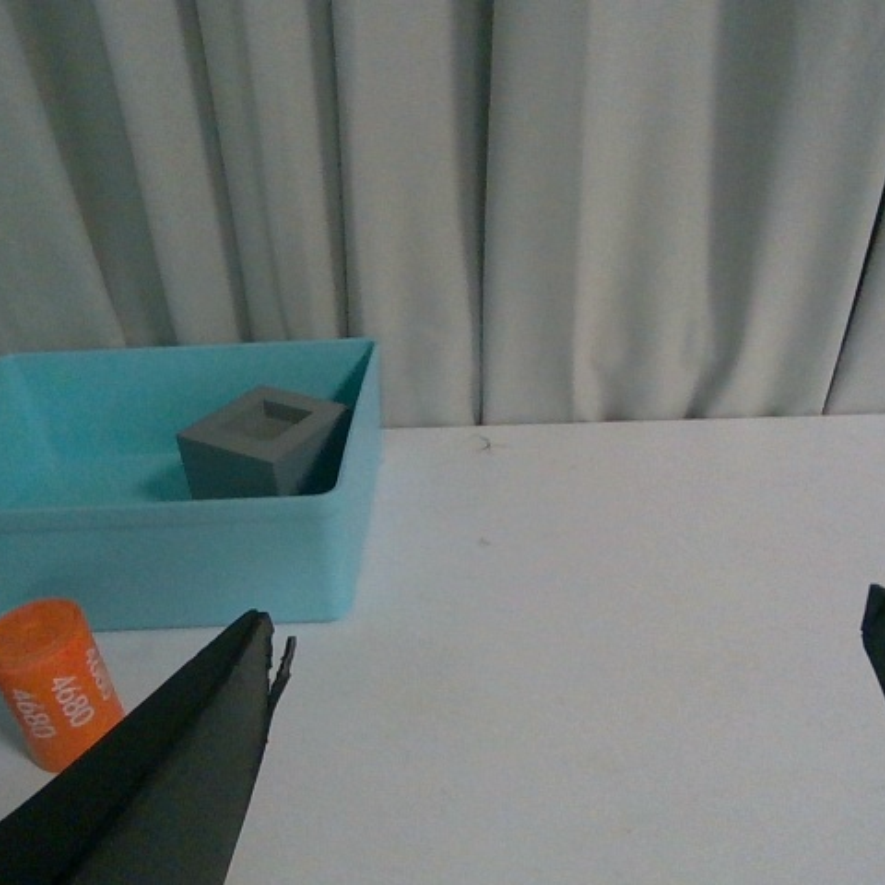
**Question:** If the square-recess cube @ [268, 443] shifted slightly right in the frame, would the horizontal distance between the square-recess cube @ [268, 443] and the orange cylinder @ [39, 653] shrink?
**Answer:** no

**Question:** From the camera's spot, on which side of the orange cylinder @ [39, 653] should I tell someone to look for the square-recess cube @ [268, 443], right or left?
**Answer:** right

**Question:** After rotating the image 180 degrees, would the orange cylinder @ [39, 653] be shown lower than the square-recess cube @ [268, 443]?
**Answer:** no

